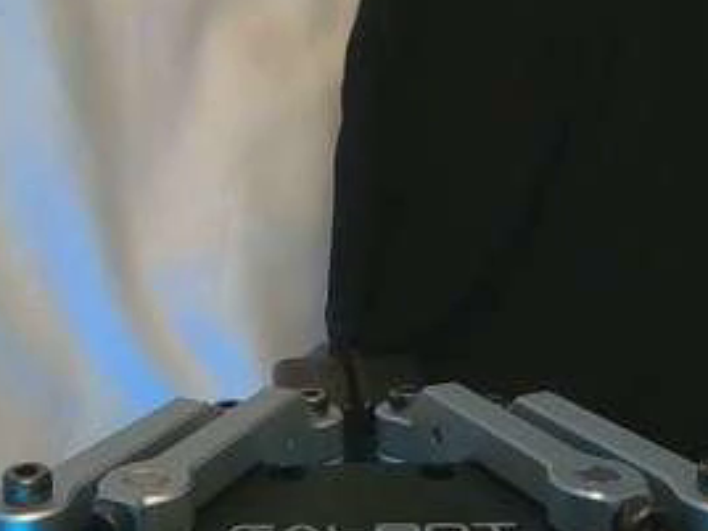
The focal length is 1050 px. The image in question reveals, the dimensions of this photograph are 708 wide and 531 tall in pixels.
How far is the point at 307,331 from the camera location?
266 millimetres

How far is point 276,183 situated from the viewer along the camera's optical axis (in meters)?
0.29

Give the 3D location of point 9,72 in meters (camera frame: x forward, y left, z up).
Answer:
(0.254, 0.087, 0.048)

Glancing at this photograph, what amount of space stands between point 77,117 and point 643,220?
194 mm

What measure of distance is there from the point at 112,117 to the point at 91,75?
0.01 meters

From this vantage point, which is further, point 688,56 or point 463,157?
point 688,56

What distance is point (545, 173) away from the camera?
0.34 meters

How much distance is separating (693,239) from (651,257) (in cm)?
2.5

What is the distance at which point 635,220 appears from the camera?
1.169 ft

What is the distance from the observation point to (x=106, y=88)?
27.4cm

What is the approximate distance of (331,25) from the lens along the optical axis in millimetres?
335

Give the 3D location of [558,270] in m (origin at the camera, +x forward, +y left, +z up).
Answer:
(0.327, -0.062, -0.001)

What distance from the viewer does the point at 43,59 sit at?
0.858ft

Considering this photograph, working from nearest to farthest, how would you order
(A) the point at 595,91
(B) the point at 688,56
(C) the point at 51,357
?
(C) the point at 51,357 → (A) the point at 595,91 → (B) the point at 688,56

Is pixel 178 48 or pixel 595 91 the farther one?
pixel 595 91

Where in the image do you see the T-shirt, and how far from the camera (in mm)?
[704, 225], 371 mm

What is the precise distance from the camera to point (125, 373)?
24.7 cm

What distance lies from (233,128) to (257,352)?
0.07m
